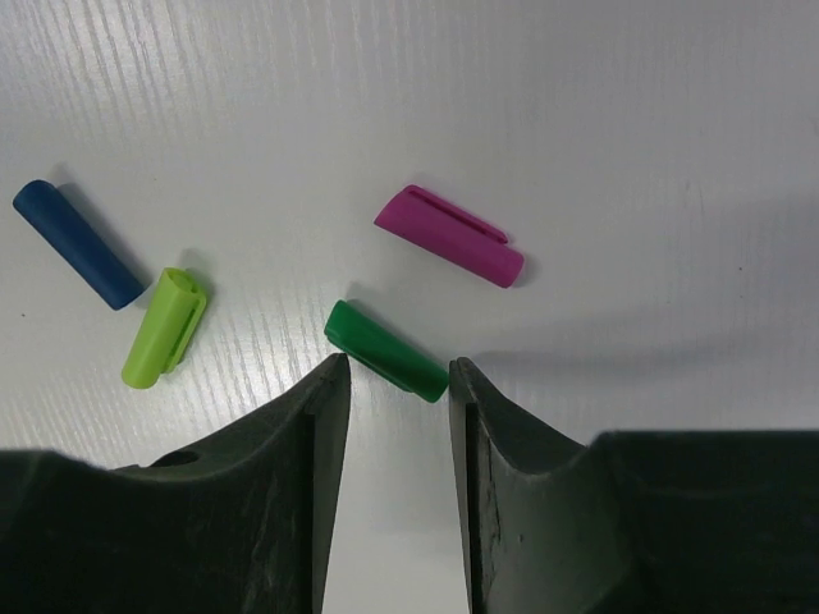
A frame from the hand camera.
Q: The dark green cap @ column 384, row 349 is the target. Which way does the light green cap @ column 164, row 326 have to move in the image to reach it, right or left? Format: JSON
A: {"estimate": "right"}
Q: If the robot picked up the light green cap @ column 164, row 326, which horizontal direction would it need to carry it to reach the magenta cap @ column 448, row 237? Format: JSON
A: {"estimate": "right"}
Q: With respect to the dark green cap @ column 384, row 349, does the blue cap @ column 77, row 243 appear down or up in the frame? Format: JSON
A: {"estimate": "up"}
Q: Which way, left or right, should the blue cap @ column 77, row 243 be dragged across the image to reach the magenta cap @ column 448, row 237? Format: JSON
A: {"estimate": "right"}
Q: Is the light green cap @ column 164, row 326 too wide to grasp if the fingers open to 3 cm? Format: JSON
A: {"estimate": false}
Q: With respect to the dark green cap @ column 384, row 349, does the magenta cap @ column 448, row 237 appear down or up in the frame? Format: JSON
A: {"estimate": "up"}
